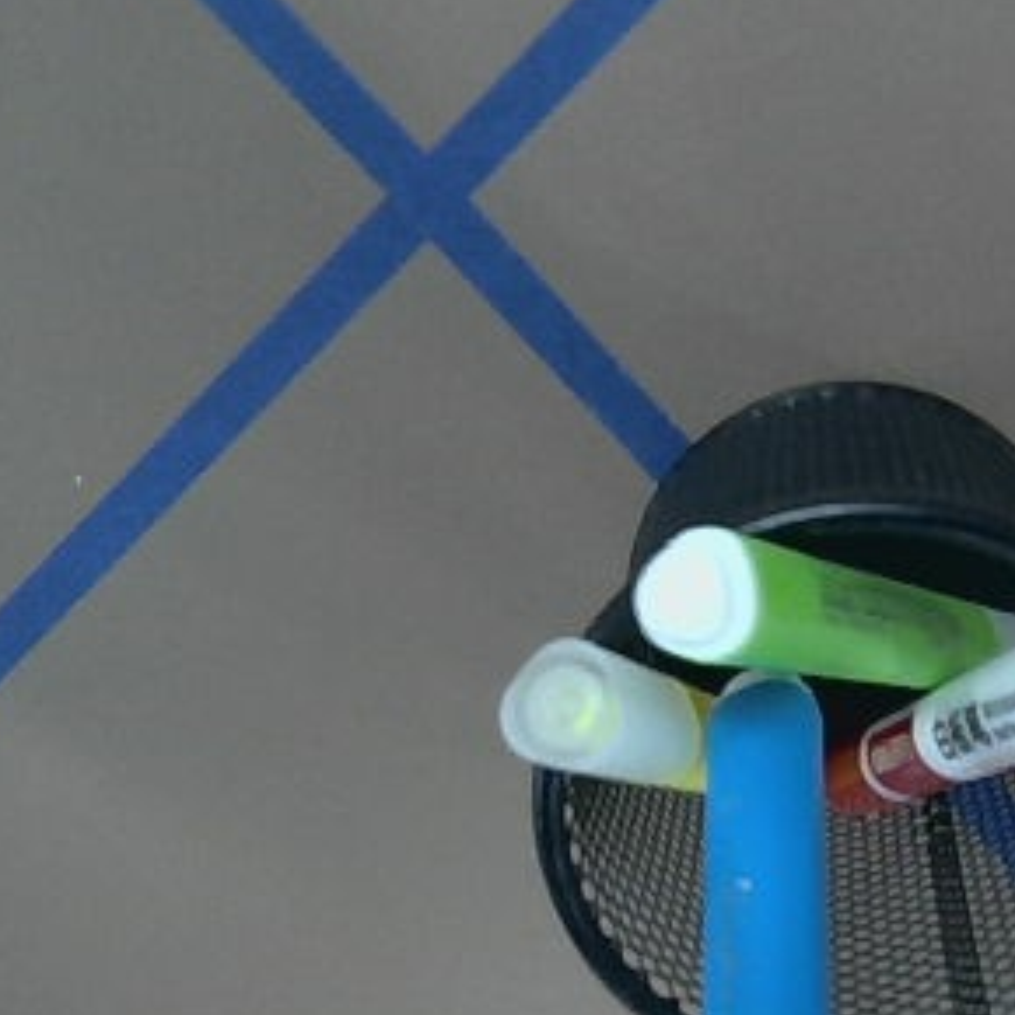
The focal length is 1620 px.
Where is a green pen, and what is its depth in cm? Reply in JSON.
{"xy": [736, 600], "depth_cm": 18.6}
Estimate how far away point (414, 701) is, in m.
0.321
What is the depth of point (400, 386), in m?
0.296
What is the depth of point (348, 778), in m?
0.330
